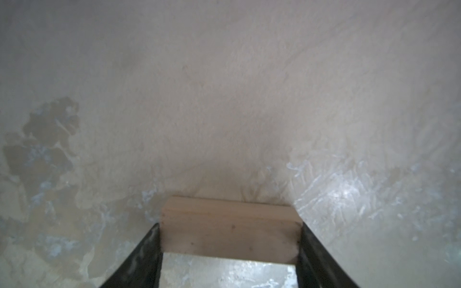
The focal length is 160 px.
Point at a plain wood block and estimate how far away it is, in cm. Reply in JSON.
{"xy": [205, 227], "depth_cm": 8.3}
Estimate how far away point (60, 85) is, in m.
0.10
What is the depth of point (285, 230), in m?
0.08
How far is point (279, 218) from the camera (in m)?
0.08
